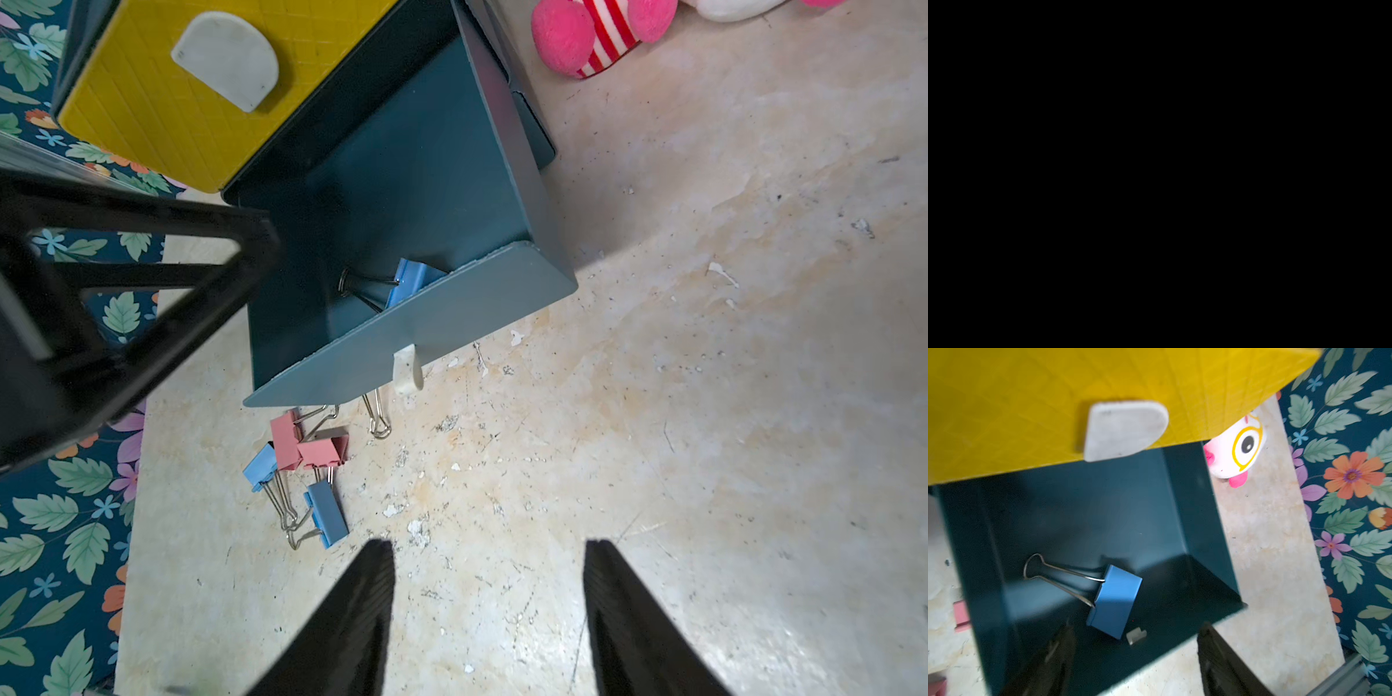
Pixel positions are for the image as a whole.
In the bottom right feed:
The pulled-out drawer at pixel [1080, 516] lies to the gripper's left.
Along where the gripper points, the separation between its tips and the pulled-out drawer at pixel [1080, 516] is 0.099 m.
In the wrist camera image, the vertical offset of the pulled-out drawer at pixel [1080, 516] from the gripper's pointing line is 0.012 m up.
